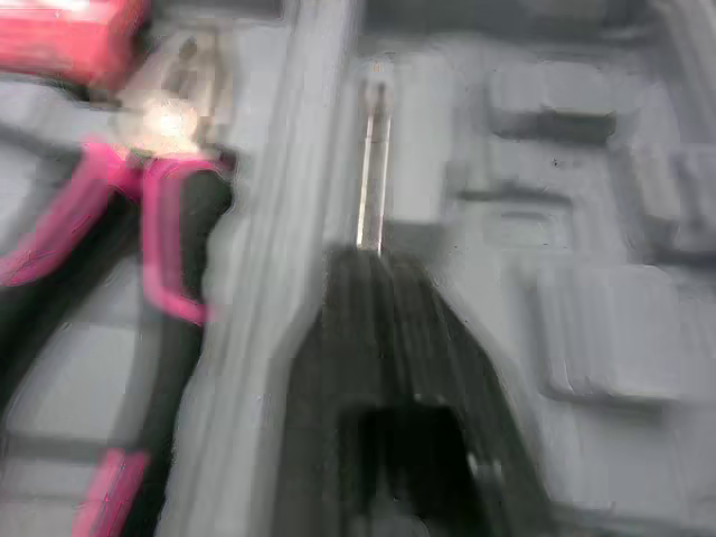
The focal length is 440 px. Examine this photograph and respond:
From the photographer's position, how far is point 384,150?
4.61 inches

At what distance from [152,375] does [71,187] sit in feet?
0.163

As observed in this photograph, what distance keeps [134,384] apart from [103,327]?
0.059 ft

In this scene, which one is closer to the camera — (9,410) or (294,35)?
(9,410)

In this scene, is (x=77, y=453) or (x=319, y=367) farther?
(x=77, y=453)

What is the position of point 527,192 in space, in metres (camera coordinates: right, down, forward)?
(0.049, -0.022, 0.125)

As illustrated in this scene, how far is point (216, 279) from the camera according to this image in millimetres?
101

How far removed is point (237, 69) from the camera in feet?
0.418

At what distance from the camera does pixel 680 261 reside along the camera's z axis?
11.6cm

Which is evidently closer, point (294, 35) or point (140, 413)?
point (140, 413)

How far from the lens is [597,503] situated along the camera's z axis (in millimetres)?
92

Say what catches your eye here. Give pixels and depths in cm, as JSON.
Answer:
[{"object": "thin metal shaft", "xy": [374, 168], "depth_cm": 11.6}]

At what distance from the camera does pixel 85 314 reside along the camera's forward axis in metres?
0.107

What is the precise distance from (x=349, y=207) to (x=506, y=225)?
47 mm

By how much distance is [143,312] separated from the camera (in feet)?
0.345

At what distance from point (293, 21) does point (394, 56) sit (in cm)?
3.7

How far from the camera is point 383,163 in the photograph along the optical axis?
115 mm

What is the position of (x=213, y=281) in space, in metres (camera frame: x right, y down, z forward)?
(-0.034, 0.003, 0.101)
